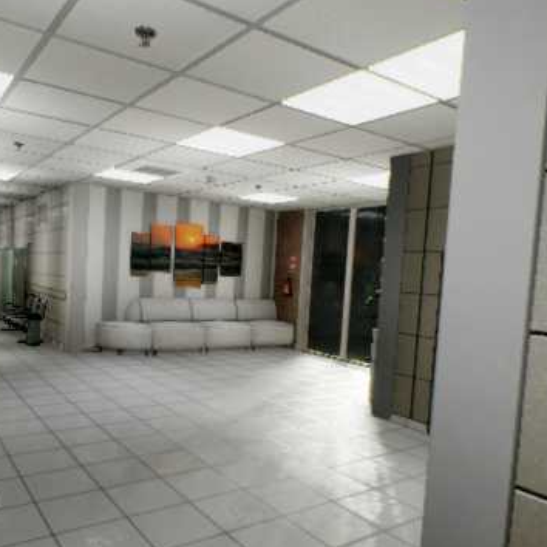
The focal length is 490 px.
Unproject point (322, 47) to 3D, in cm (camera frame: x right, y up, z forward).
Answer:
(30, 151, 349)

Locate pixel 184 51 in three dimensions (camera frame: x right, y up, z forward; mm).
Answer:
(-652, 1566, 3587)

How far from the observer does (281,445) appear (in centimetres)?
500

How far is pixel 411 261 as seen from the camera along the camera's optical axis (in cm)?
616

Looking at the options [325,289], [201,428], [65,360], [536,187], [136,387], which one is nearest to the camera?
[536,187]

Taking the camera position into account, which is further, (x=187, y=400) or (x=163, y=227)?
(x=163, y=227)

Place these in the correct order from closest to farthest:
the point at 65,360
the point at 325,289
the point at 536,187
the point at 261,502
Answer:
the point at 536,187 → the point at 261,502 → the point at 65,360 → the point at 325,289

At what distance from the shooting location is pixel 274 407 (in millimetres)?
6464

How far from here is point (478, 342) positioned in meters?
1.73

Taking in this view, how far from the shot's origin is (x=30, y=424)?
498cm

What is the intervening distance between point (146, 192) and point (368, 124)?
6.13 meters

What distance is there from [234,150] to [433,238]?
2.65 meters

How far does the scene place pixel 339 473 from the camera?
4401 millimetres

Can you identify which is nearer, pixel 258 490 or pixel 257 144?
pixel 258 490

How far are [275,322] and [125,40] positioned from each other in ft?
28.6

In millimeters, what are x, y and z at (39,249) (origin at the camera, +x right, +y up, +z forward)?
(-5606, 553, 11329)

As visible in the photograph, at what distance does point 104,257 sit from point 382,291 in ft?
18.9

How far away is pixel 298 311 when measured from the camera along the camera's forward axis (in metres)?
11.6

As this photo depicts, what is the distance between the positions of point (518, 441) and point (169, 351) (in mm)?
9157

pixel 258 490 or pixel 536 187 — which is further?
pixel 258 490

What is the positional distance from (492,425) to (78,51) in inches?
141

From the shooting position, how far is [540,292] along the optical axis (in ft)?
5.33

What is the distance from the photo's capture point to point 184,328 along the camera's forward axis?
32.3ft
